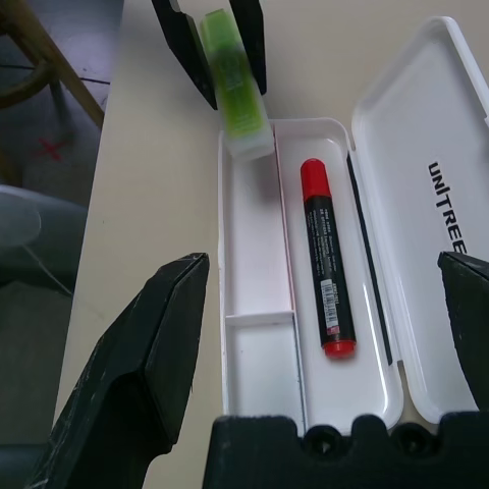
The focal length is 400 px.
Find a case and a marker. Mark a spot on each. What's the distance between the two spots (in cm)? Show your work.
Case: pixel (434, 180), depth ≈ 20.5 cm
Marker: pixel (332, 300), depth ≈ 21.0 cm
Offset in the image plane ≈ 8.1 cm
Depth offset = 21.0 − 20.5 = 0.5 cm
Total distance = √(offset in the image plane² + depth offset²) = √(8.1² + 0.5²) = 8.1 cm
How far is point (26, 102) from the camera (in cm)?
123.9
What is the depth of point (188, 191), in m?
0.25
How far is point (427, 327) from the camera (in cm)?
19.8
